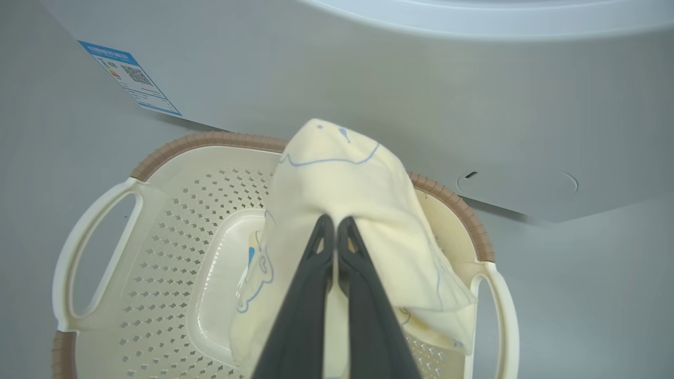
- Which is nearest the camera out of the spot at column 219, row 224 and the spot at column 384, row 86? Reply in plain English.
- Going with the spot at column 384, row 86.
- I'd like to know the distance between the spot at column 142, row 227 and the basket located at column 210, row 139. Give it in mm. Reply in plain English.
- Around 93 millimeters, point to point.
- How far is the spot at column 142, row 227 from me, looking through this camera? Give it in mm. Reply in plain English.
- Somewhere near 210 millimeters.
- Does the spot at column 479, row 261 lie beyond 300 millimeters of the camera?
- Nope
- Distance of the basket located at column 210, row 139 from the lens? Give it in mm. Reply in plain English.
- 238 millimeters, roughly.
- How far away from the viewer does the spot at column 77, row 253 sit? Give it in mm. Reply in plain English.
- About 161 millimeters from the camera.
